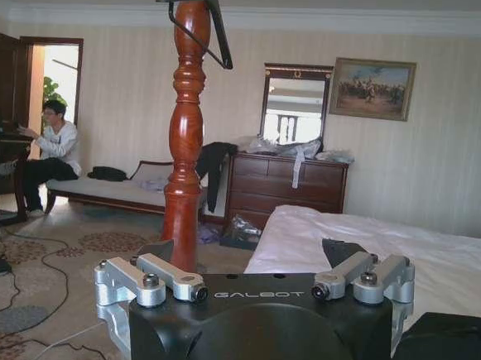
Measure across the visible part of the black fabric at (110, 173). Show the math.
True size ≈ 41.0 cm
Opposite edges: (92, 171), (126, 176)
Size in pixels = √((126 − 92)² + (176 − 171)²) = 34 px
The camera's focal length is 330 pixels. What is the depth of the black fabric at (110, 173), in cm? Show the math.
Distance from the camera = focal length × true size ÷ size in pixels = 330 × 41.0 ÷ 34 = 397.9 cm
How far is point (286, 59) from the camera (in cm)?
369.4
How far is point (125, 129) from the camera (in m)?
4.12
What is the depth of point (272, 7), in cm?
360.5
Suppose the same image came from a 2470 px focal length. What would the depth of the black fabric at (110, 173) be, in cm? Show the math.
Distance from the camera = focal length × true size ÷ size in pixels = 2470 × 41.0 ÷ 34 = 2978.5 cm
